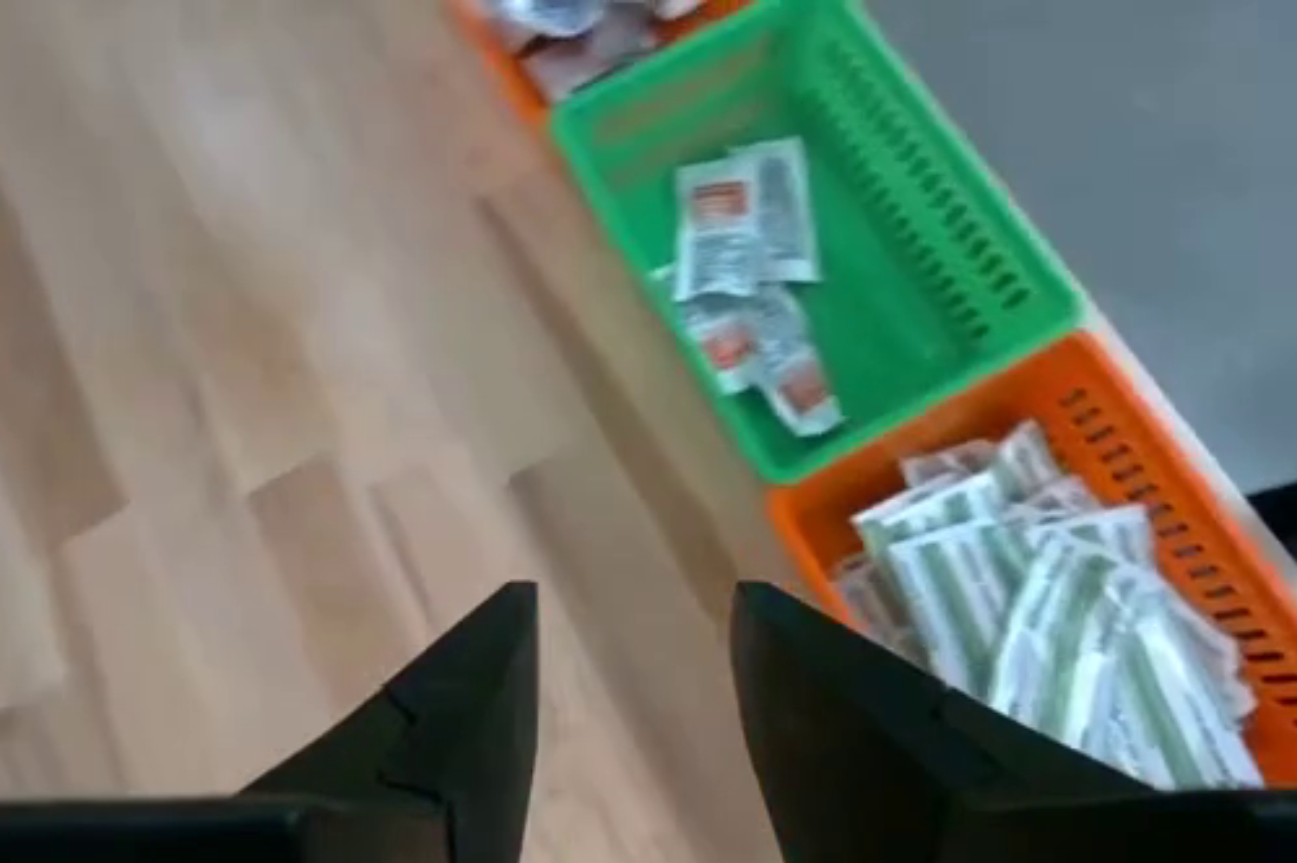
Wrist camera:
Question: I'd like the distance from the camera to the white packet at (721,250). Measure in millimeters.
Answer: 319 millimeters

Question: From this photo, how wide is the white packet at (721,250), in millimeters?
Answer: 29 millimeters

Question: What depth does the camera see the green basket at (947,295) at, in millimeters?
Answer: 300 millimeters

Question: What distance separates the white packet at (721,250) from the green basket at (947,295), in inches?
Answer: 3.2 inches

